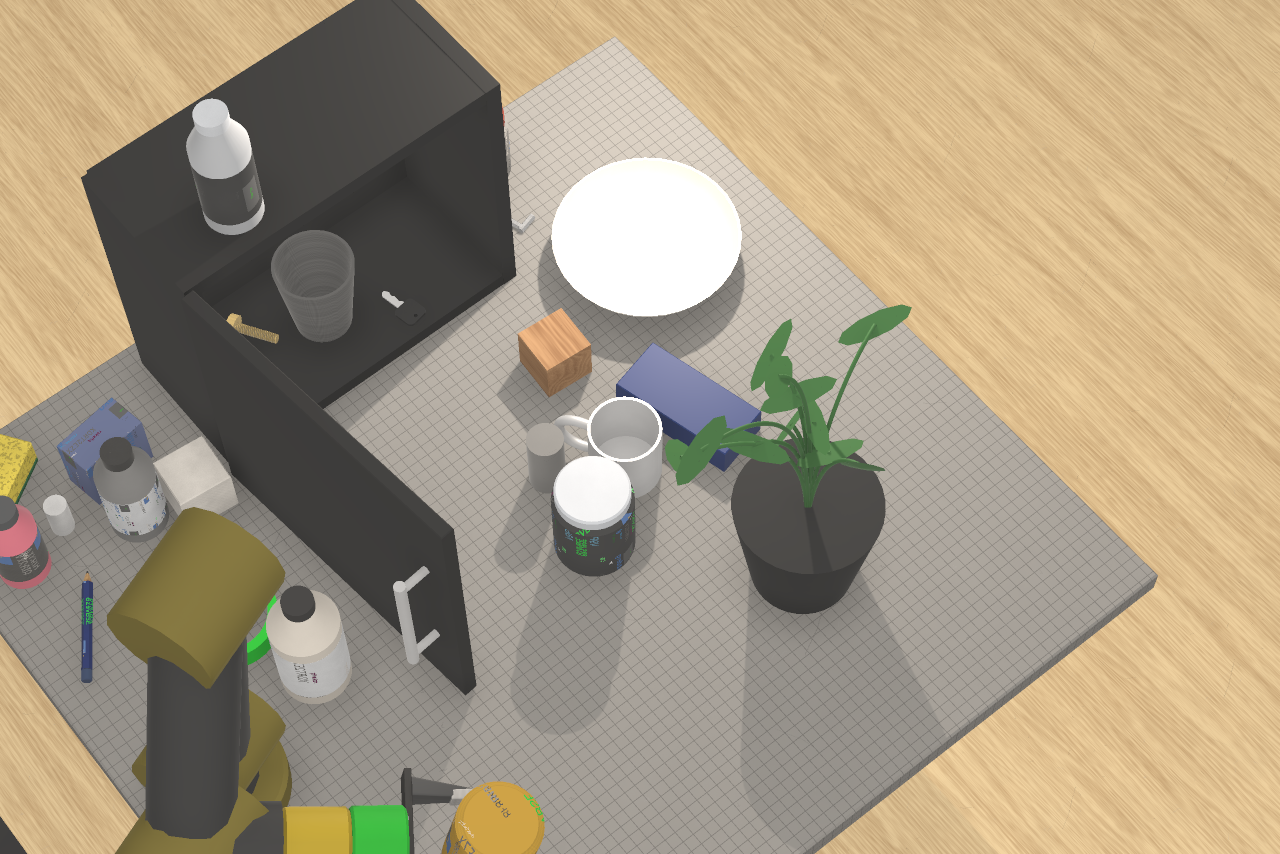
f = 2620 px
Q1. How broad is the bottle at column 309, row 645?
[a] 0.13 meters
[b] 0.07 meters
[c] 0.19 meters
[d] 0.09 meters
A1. [b] 0.07 meters

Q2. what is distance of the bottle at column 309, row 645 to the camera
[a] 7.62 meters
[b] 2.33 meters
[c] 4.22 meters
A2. [b] 2.33 meters

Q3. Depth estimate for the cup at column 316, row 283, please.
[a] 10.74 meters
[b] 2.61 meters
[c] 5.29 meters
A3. [b] 2.61 meters

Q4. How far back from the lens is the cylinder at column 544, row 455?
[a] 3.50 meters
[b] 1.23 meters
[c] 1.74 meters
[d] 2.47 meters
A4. [d] 2.47 meters

